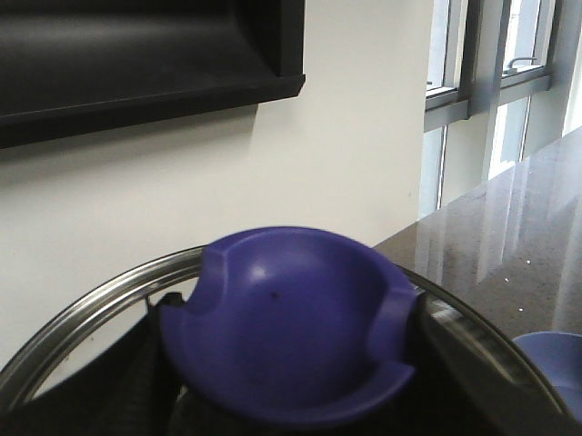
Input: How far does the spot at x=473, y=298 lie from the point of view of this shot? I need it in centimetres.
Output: approx. 64 cm
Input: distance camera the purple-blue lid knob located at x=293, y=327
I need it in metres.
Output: approx. 0.11 m
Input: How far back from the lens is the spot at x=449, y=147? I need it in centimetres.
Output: approx. 167 cm
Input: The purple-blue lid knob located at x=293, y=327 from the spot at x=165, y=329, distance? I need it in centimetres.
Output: approx. 3 cm
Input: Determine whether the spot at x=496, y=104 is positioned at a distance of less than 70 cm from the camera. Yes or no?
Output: no
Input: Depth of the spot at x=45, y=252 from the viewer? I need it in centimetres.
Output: approx. 40 cm
